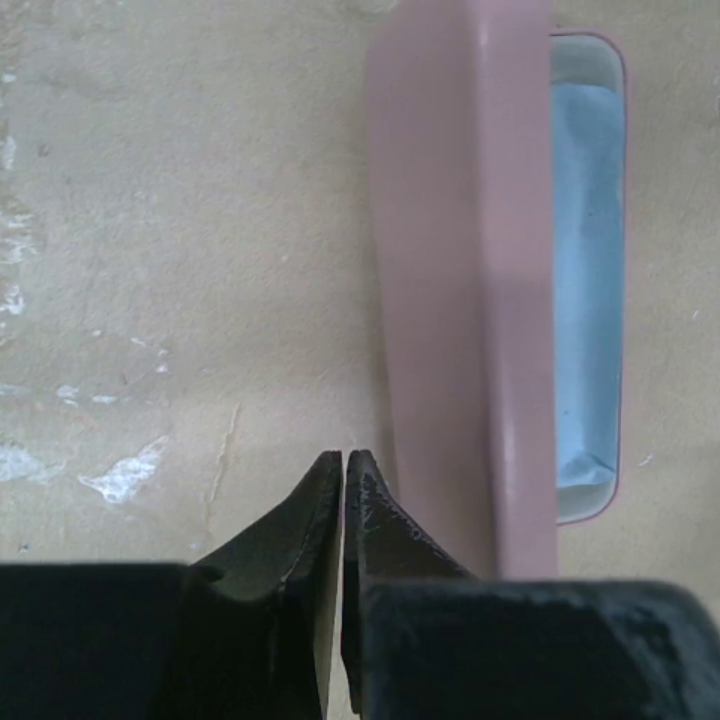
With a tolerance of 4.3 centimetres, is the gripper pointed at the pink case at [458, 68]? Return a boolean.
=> false
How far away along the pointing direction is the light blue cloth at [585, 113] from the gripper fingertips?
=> 10.0 centimetres
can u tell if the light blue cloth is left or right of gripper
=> right
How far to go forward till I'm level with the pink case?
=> 2.8 centimetres
